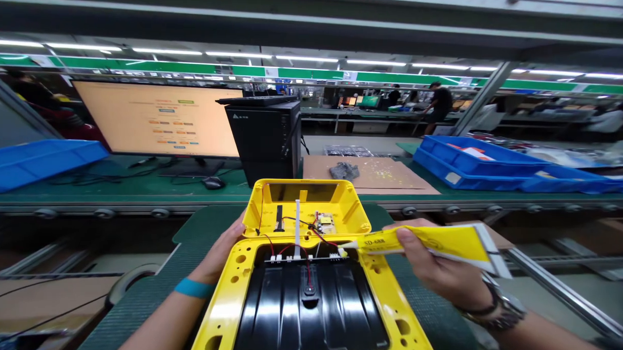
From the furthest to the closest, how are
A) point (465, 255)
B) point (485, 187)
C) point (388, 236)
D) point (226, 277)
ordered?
point (485, 187), point (226, 277), point (388, 236), point (465, 255)

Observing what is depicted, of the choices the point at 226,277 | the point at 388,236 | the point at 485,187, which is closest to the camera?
the point at 388,236

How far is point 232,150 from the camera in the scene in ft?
2.051

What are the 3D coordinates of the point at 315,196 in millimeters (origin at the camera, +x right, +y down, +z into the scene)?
(13, 92, 511)

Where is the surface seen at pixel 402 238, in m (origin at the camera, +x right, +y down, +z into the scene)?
(0.101, 0.092, 0.177)

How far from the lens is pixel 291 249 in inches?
10.37

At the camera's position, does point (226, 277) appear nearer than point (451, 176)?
Yes

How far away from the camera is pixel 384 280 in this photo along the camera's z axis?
0.224 metres

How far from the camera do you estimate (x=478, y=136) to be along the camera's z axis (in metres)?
1.553

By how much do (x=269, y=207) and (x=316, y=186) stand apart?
17.1cm

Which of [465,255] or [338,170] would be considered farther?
[338,170]

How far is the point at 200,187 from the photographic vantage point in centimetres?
59.1

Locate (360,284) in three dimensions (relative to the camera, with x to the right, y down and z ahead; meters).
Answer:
(0.069, 0.204, 0.226)

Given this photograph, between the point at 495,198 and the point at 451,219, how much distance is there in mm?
210

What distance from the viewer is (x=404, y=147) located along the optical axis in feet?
7.285

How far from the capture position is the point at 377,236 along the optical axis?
0.658ft

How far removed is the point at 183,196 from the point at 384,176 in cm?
78.1

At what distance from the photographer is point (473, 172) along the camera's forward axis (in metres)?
0.596

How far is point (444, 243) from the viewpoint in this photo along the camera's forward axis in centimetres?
14.8

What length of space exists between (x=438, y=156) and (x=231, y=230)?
0.888m

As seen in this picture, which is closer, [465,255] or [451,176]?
[465,255]

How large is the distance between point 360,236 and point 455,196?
646 millimetres

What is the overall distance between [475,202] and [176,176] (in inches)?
48.30
